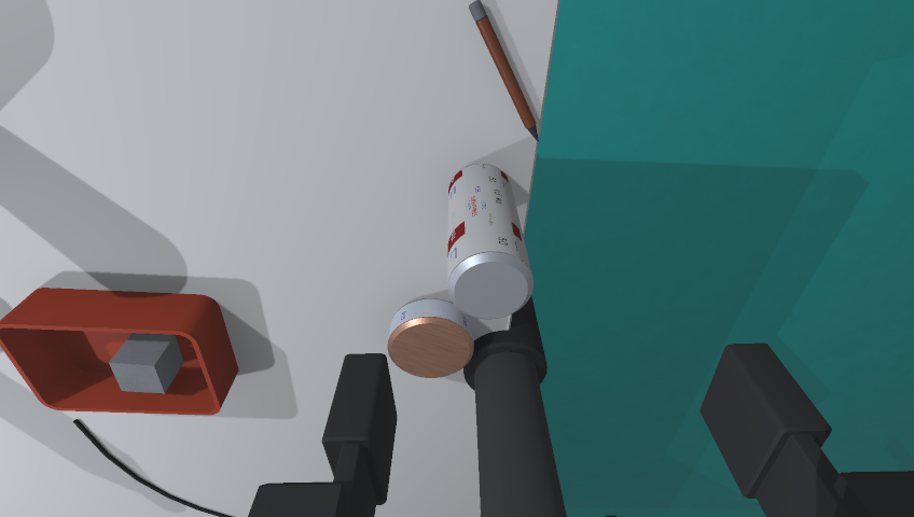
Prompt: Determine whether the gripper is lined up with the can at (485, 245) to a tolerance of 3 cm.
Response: no

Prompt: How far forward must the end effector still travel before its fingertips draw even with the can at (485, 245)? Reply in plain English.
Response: 15.9 cm in the pointing direction.

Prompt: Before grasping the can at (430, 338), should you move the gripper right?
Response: no

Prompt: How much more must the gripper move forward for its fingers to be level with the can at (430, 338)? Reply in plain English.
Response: Estimated 24.8 cm.

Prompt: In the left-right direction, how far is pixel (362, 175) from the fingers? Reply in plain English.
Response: It's 10.1 cm to the left.

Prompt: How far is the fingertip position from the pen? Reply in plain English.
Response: 27.1 cm, roughly.

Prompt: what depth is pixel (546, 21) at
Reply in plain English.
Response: Approximately 31.8 cm.

